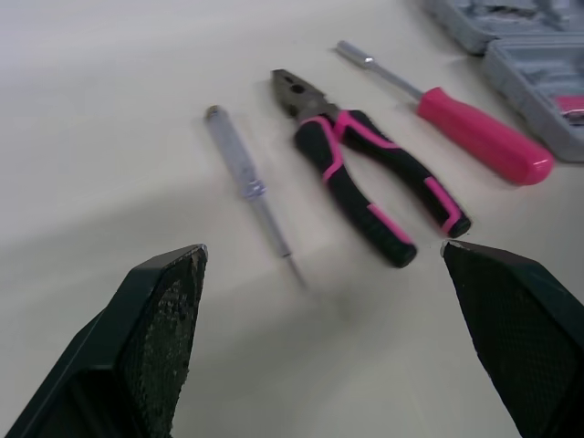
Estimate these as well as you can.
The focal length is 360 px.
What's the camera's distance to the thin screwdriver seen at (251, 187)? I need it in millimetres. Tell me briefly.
The camera sees the thin screwdriver seen at (251, 187) at a depth of 179 millimetres.
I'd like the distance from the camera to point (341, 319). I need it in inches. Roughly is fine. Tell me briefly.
The estimated depth of point (341, 319) from the camera is 6 inches.
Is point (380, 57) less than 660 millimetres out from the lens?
yes
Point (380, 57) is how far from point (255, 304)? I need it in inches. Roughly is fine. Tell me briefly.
Measured point to point, point (255, 304) and point (380, 57) are 9 inches apart.
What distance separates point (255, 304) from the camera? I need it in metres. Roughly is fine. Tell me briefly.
From where the picture was taken, point (255, 304) is about 0.14 metres away.
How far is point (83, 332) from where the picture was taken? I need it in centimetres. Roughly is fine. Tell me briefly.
The camera is separated from point (83, 332) by 6 centimetres.
